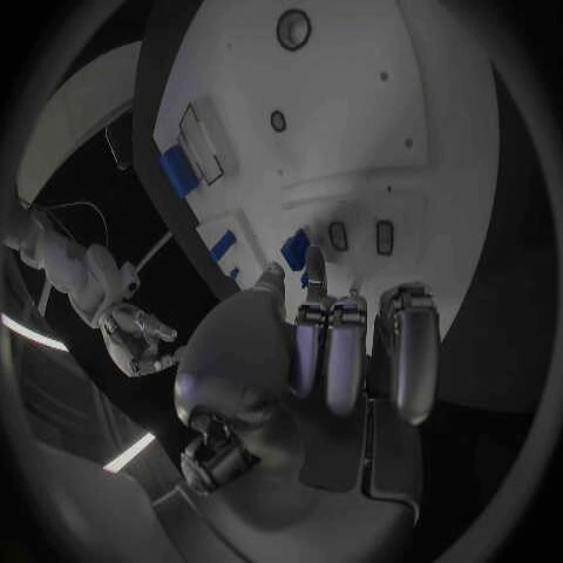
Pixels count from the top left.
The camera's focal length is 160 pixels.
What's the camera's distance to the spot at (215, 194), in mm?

197

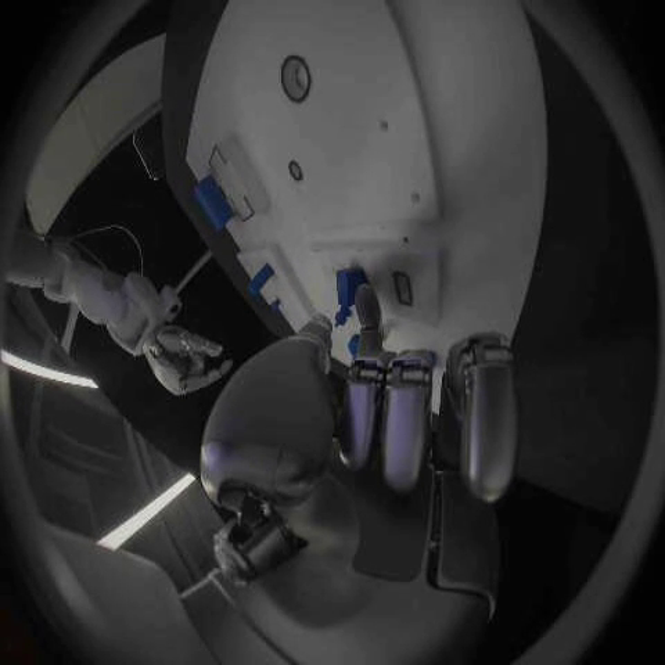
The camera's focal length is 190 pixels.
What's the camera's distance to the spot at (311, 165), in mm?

101

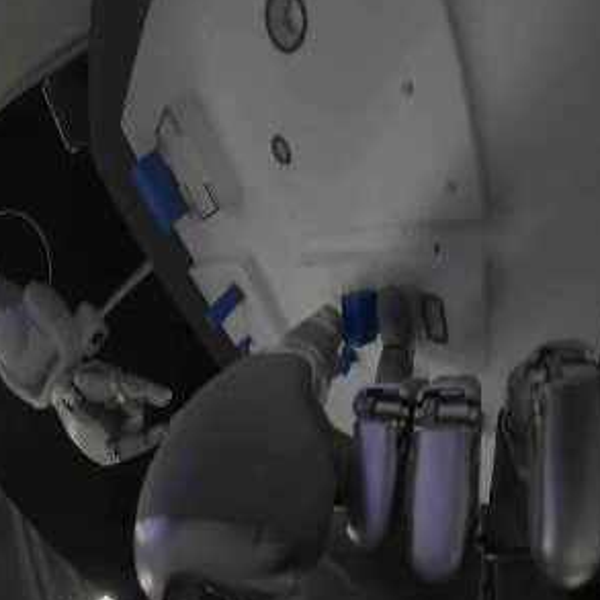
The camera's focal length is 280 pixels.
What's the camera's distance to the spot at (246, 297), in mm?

260

